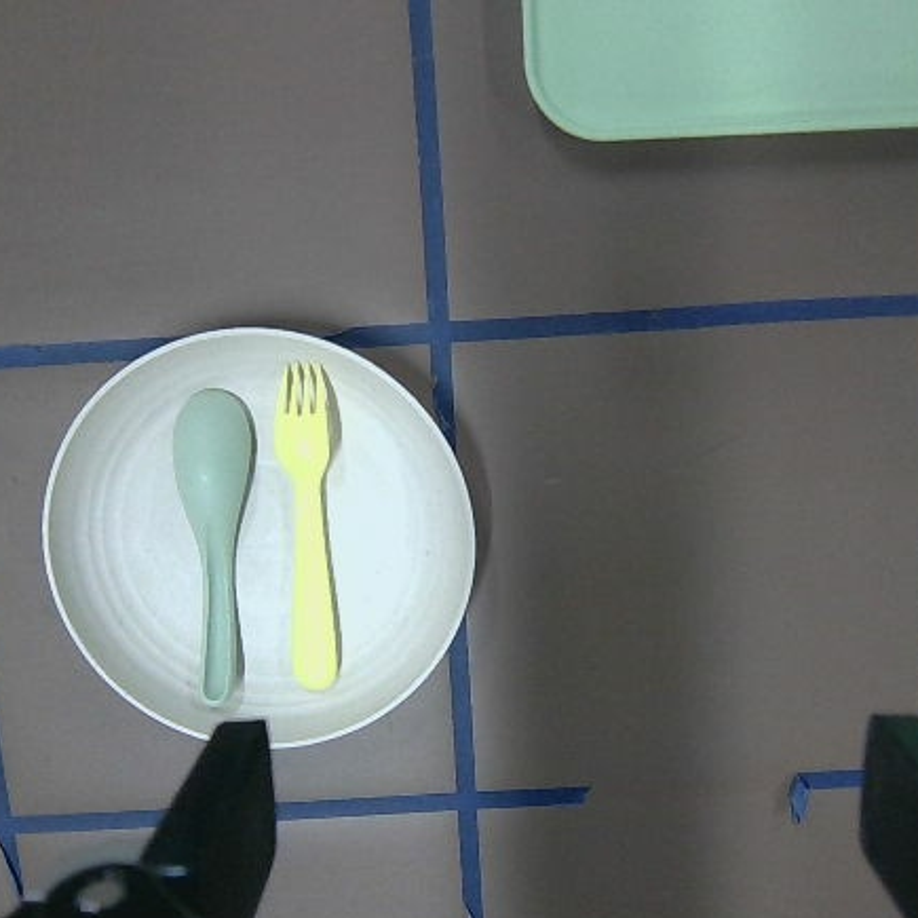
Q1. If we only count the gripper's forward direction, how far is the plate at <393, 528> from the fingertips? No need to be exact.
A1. roughly 0.32 meters

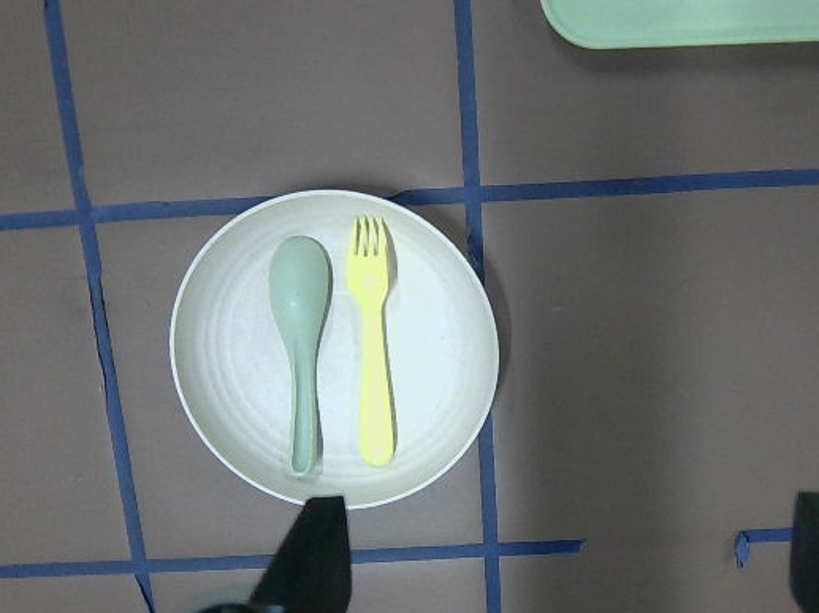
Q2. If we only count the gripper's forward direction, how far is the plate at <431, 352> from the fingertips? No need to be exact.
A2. roughly 0.31 meters

